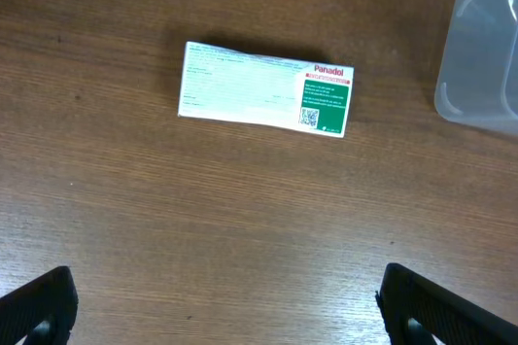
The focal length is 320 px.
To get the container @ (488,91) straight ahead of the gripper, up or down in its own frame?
up

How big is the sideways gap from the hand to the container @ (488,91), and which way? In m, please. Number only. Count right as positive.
0.168

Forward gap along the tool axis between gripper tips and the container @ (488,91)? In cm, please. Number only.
13.5

